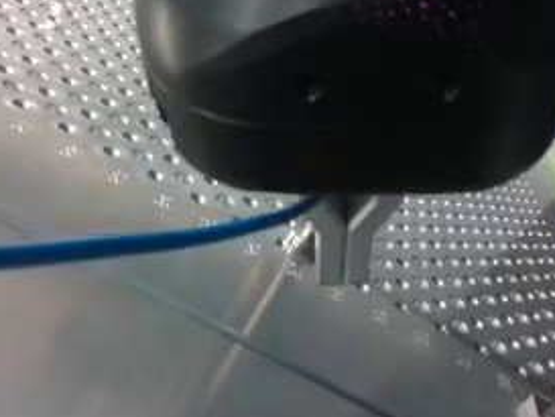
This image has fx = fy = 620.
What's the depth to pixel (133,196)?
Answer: 24.1 cm
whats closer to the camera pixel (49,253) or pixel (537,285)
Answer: pixel (49,253)
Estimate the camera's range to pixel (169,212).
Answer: 24.2 cm
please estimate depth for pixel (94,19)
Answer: 37.6 cm
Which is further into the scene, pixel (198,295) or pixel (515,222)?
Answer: pixel (515,222)
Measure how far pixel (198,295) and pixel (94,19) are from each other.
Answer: 23.3 cm
